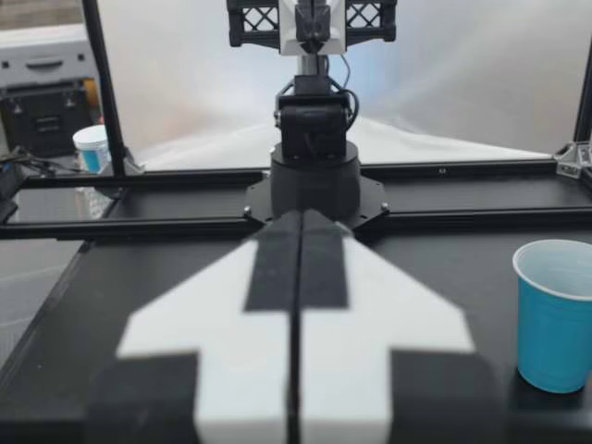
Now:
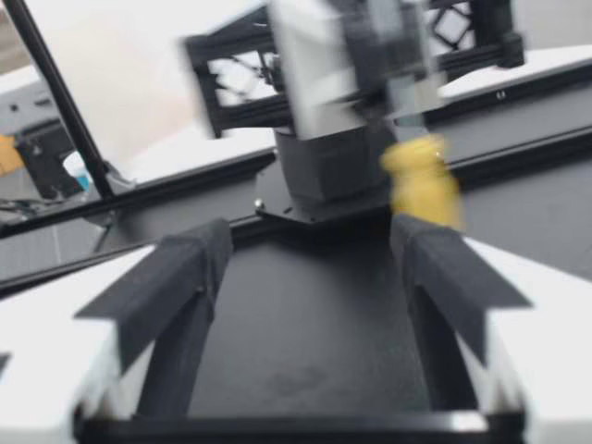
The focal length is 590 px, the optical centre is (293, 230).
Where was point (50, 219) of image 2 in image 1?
[65, 182]
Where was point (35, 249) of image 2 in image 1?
[51, 203]
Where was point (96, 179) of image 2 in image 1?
[114, 160]
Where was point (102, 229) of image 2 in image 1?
[110, 200]
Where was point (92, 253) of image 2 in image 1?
[102, 218]
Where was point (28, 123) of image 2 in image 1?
[15, 82]
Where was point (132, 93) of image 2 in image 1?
[161, 100]
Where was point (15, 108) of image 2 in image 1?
[6, 65]
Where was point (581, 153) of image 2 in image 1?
[485, 227]
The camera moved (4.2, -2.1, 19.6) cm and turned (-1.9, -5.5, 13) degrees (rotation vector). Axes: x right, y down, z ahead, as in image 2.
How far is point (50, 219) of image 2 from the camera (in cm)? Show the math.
Same point in image 1: (65, 182)
Lens distortion: small
Without the rotation = (65, 182) rotated by (1.9, 5.5, -13) degrees = (120, 209)
Shift in x = 120 - 50 = 70 px
Pixels from centre = 120 - 293 = -173 px
Depth = (focal length * move right - pixels from centre * move ahead) / shift = (590 * 4.2 - (-173) * 19.6) / 70 = (2478 - (-3390.8)) / 70 = 5868.8 / 70 = 83.8 cm
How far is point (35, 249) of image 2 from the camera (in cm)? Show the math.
Same point in image 1: (51, 203)
Lens distortion: small
Without the rotation = (51, 203) rotated by (1.9, 5.5, -13) degrees = (112, 232)
Shift in x = 112 - 35 = 77 px
Pixels from centre = 112 - 293 = -181 px
Depth = (focal length * move right - pixels from centre * move ahead) / shift = (590 * 4.2 - (-181) * 19.6) / 77 = (2478 - (-3547.6)) / 77 = 6025.6 / 77 = 78.3 cm
